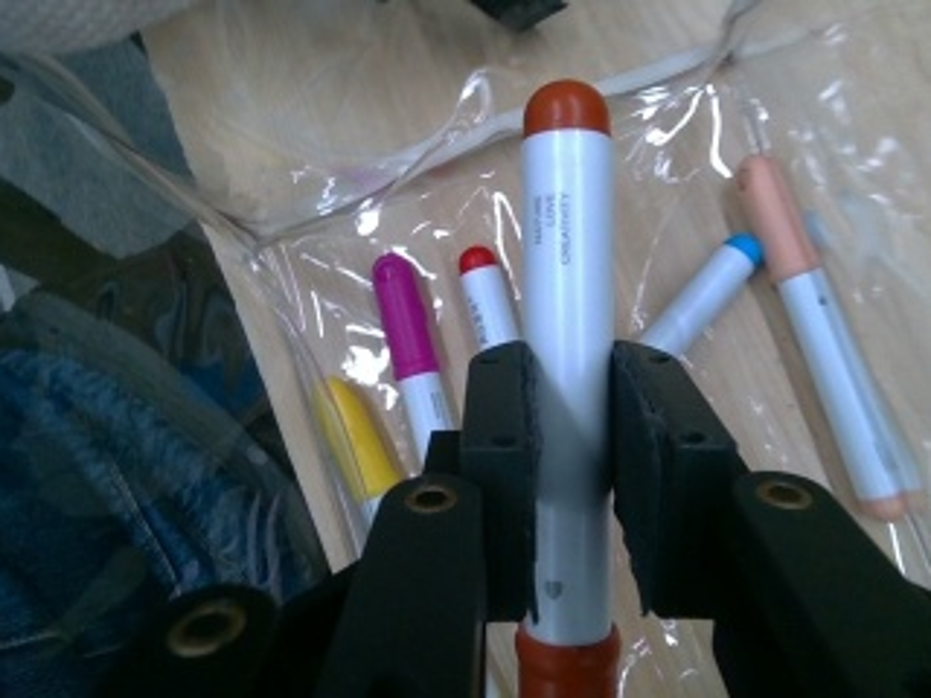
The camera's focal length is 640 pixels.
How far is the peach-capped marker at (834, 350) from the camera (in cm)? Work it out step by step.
True span: about 13.3 cm
Edge pixels: (758, 156), (900, 515)
Apparent span = sqrt((900 - 758)^2 + (515 - 156)^2) = 386 px
Distance = focal length * true span / apparent span = 640 * 13.3 / 386 = 22.1 cm
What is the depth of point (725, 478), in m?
0.078
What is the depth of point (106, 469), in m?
0.267
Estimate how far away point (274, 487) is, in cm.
28.7
